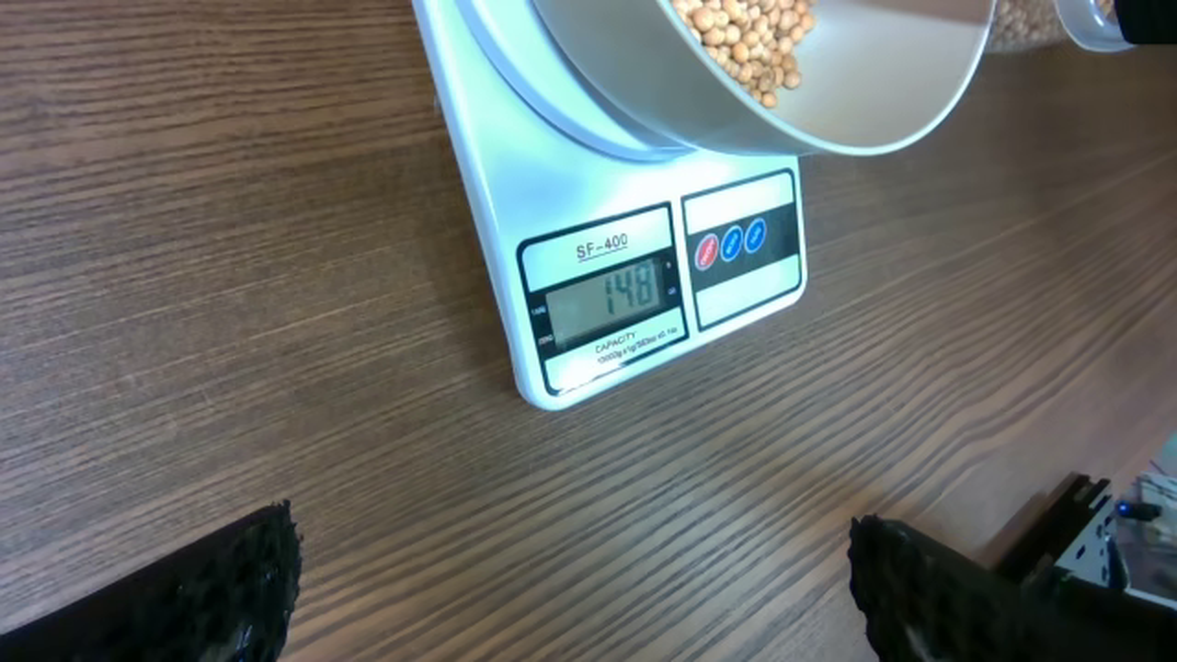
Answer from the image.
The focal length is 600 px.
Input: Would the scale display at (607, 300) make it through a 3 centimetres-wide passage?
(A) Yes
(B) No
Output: A
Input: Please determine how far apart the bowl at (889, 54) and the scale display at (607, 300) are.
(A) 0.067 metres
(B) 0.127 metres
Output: B
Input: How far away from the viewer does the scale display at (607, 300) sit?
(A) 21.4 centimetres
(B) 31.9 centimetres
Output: A
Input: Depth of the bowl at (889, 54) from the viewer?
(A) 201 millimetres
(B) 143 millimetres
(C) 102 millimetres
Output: A
